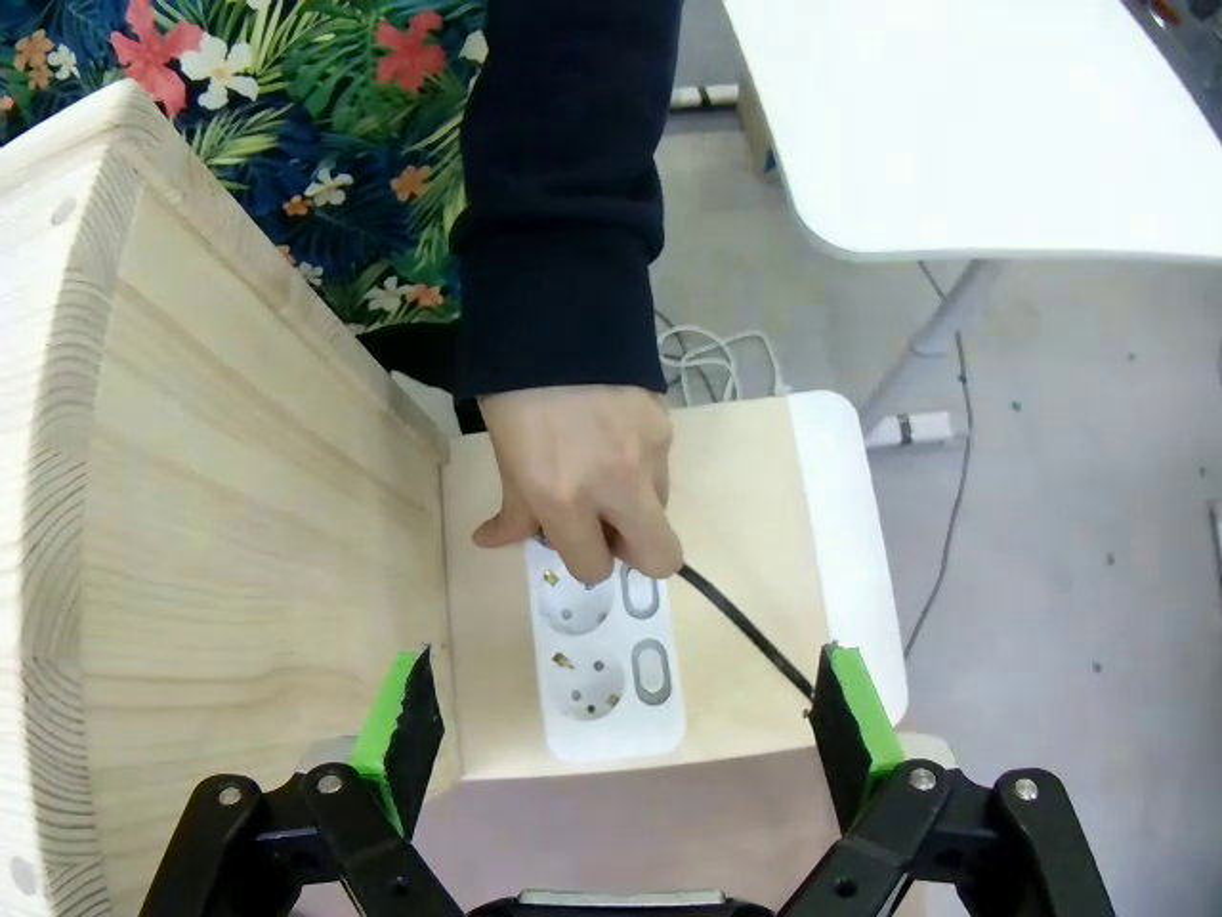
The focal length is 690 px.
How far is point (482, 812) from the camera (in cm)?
39.2
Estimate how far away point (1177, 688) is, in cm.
115.1
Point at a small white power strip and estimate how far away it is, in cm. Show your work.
Pixel: (604, 639)
Edge pixels: (535, 654), (673, 640)
Apparent size = √((673 - 535)² + (654 - 640)²) = 139 px
Physical size ≈ 6.8 cm
Depth = focal length · physical size / apparent size = 690 · 6.8 / 139 = 33.8 cm
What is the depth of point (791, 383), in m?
1.435
